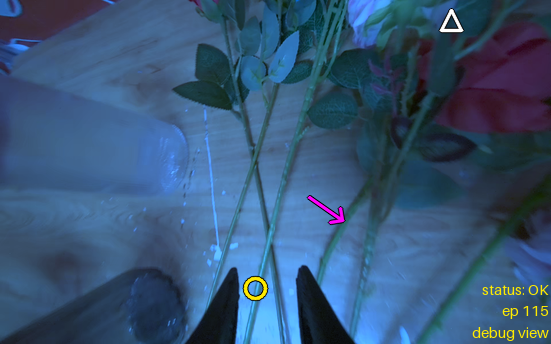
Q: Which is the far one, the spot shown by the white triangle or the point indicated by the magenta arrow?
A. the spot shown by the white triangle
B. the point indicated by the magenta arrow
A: B
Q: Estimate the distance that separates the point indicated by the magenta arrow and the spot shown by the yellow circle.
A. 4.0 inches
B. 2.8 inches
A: A
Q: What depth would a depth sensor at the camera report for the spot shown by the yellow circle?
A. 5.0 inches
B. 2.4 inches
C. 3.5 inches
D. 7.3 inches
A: D
